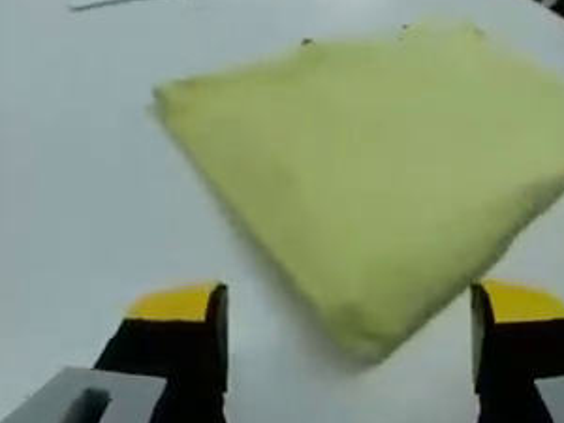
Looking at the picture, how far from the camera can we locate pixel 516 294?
0.10 metres

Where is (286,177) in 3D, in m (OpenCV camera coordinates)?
(0.002, -0.018, 0.209)

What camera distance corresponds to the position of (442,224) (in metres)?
0.20

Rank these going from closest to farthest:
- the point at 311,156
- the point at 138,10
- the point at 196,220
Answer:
1. the point at 196,220
2. the point at 311,156
3. the point at 138,10

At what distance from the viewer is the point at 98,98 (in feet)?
0.79

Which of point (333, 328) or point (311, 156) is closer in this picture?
point (333, 328)

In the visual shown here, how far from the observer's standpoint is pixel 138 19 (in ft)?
1.04

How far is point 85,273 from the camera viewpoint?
164 mm

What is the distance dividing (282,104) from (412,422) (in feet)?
0.65

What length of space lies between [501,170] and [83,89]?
0.29 m

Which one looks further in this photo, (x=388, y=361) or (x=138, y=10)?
(x=138, y=10)

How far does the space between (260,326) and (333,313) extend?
1.20 inches

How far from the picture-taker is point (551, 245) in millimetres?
194

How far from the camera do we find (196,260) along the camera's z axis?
178mm

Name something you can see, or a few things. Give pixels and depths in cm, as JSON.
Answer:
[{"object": "yellow garment", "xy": [390, 158], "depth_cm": 22.8}]

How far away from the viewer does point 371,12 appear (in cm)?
38.3

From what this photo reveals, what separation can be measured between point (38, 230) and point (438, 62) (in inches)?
12.91

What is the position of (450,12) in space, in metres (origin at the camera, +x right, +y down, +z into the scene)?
(0.208, -0.244, 0.420)
